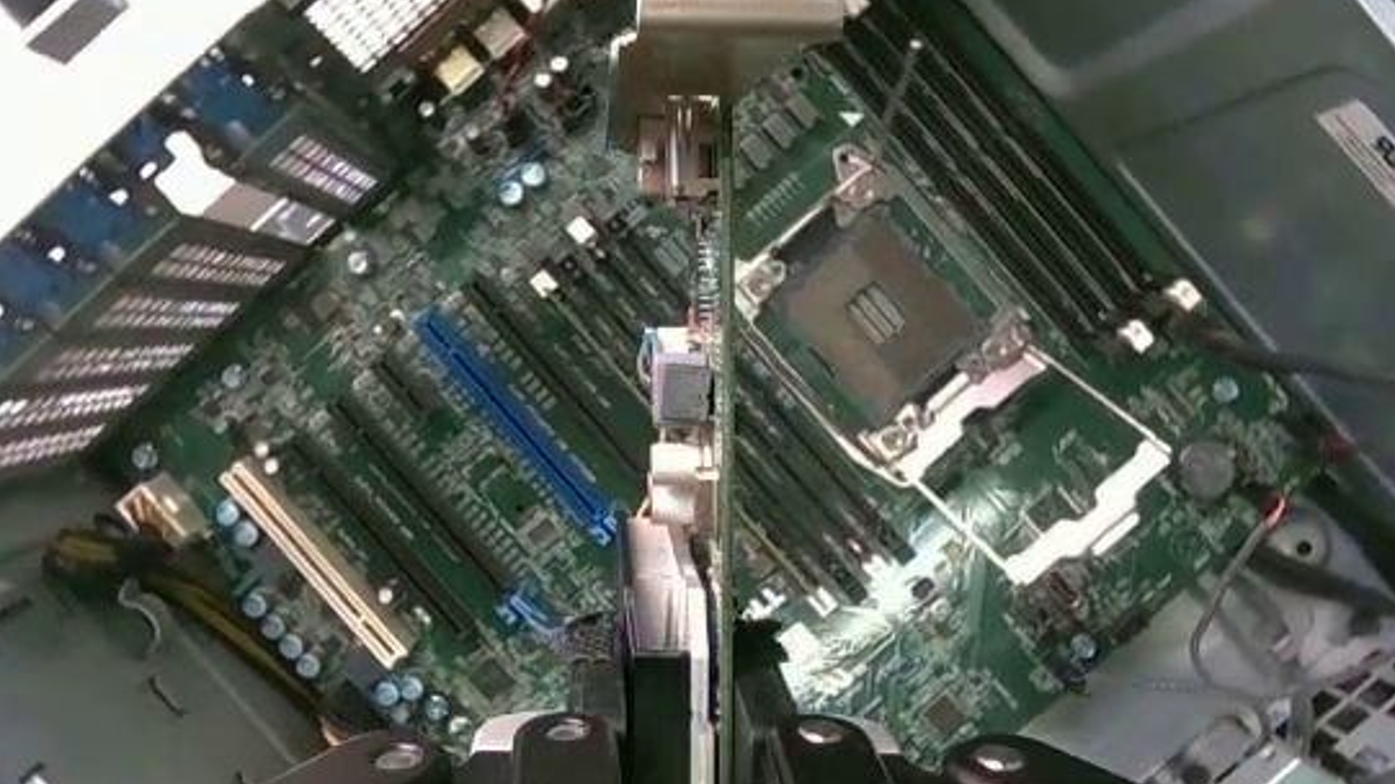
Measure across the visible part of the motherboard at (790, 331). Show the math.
Actual size: about 30.4 cm
Edges: (378, 707), (1041, 102)
Size in pixels = sqrt((1041 - 378)^2 + (707 - 102)^2) = 898 px
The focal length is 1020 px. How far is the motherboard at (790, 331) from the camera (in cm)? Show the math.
Depth = focal length * actual size / size in pixels = 1020 * 30.4 / 898 = 34.5 cm
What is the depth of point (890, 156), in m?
0.344
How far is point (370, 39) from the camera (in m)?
0.292
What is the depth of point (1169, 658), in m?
0.348
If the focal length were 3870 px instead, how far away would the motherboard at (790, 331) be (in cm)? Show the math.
Depth = focal length * actual size / size in pixels = 3870 * 30.4 / 898 = 131.0 cm
